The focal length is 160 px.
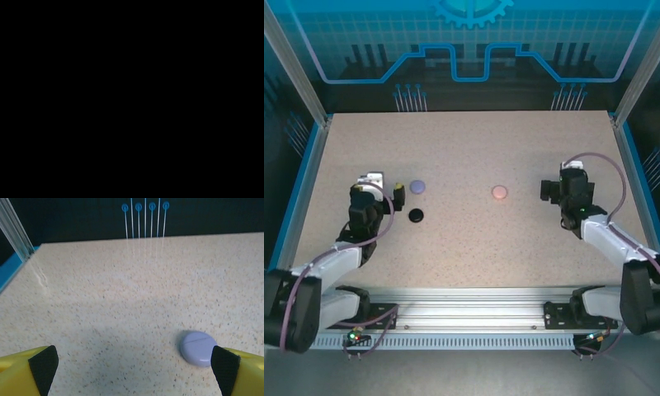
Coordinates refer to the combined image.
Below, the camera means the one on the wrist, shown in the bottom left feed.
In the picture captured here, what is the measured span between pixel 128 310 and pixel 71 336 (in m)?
0.102

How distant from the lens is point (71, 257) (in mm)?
426

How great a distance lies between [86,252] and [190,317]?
0.323 meters

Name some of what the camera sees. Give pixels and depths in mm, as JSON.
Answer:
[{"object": "lavender case", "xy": [198, 347], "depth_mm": 207}]

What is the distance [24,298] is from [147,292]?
24.8 cm

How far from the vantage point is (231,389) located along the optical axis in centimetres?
7.7

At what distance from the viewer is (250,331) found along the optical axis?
24.3 cm

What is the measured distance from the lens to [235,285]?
1.041 ft

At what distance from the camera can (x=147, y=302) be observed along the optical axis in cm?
29.8

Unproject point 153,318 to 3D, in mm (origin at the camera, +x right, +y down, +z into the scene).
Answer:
(36, 37, 270)

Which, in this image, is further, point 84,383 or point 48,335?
point 48,335

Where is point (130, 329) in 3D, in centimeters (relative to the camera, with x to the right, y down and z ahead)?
(-0.2, 5.2, 25.8)

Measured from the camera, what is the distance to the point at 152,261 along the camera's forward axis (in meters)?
0.393

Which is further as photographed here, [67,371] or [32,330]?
[32,330]

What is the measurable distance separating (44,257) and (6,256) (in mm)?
118

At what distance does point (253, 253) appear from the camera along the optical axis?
39.6 centimetres

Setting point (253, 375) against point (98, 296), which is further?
point (98, 296)

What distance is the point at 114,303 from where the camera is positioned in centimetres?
30.0
